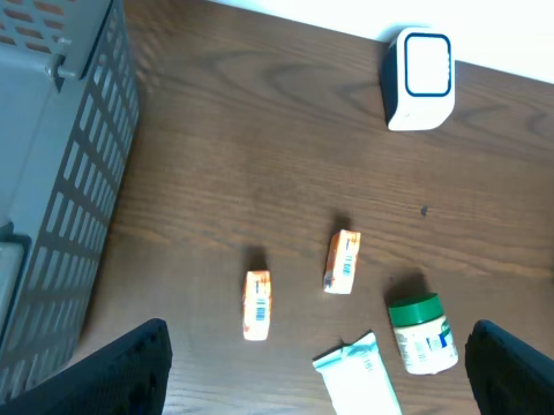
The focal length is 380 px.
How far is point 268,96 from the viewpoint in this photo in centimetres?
53.1

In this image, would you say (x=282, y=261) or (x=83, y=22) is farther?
(x=282, y=261)

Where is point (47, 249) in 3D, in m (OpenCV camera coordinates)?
(-0.147, 0.027, 0.257)

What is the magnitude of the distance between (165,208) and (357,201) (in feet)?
0.825

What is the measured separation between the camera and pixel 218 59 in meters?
0.533

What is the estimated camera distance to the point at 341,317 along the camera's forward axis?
1.570 ft

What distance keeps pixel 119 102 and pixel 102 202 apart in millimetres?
94

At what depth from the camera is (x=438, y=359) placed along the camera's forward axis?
0.418m

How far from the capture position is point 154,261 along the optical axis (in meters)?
0.463

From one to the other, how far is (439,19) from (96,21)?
1.566 ft

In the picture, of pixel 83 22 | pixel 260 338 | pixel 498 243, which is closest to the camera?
pixel 83 22

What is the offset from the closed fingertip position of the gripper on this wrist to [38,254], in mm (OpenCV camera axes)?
(-154, -5, 148)

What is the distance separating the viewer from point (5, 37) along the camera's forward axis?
0.463 meters

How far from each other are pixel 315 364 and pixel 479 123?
44.9 cm

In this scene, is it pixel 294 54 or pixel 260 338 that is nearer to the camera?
pixel 260 338

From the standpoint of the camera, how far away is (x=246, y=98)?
52.6 cm

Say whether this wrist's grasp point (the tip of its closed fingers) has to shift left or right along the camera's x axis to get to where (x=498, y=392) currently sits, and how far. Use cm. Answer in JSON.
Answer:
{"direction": "right", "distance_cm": 4.0}

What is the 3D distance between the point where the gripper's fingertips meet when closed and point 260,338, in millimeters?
335

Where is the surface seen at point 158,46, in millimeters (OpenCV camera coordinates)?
(-159, -218, 524)

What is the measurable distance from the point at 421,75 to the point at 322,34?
0.172m

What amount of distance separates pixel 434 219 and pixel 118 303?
428 millimetres

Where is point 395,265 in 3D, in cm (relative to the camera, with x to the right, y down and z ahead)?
(16.3, 8.0, 50.4)

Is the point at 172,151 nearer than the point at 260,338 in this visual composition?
No

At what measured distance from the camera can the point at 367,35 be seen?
1.889 feet

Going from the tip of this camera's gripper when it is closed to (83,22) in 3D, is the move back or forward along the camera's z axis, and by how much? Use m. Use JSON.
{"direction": "forward", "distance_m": 0.132}

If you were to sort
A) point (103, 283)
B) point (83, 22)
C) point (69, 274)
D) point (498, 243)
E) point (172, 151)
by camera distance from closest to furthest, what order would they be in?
point (83, 22)
point (69, 274)
point (103, 283)
point (172, 151)
point (498, 243)

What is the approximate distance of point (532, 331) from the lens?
1.677 feet
